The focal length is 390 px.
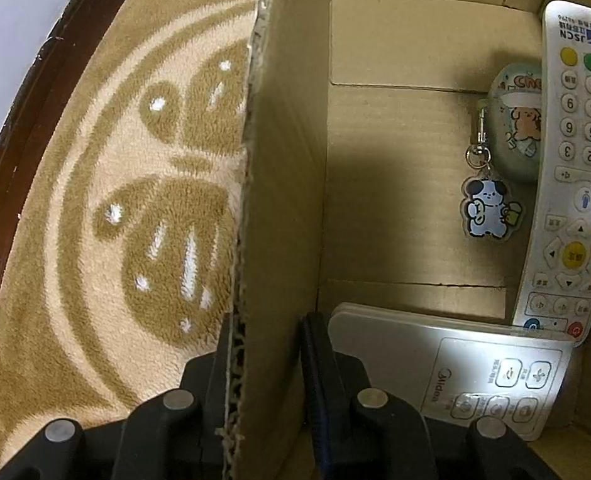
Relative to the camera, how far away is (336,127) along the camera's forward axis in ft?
0.612

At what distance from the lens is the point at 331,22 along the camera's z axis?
19.7 centimetres

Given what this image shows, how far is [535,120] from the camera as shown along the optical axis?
0.141m

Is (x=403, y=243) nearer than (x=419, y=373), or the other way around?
(x=419, y=373)

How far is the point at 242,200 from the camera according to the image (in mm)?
72

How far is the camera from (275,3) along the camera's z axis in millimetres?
81

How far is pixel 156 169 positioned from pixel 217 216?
5.3 cm

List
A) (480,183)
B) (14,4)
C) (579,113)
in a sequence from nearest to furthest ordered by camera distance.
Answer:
1. (579,113)
2. (480,183)
3. (14,4)

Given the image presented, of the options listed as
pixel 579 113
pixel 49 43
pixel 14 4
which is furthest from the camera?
pixel 49 43

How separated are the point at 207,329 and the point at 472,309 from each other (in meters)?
0.129

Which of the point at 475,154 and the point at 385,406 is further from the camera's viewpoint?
the point at 475,154

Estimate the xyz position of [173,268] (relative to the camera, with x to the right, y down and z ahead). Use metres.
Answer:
(-0.066, 0.016, 0.203)

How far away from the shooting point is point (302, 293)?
0.421 feet

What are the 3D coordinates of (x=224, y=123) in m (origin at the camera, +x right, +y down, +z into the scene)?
(-0.041, -0.067, 0.215)

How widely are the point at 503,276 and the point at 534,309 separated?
0.023 metres

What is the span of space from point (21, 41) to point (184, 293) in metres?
0.999

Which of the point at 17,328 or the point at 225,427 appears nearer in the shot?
the point at 225,427

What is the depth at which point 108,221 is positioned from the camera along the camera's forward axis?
0.717 ft

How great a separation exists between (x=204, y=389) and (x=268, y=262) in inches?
1.31

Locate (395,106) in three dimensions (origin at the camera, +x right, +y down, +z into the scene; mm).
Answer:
(51, -67, 183)

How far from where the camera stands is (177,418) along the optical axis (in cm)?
7.1

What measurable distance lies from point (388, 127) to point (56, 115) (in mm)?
1044

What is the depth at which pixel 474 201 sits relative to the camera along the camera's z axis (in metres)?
0.168
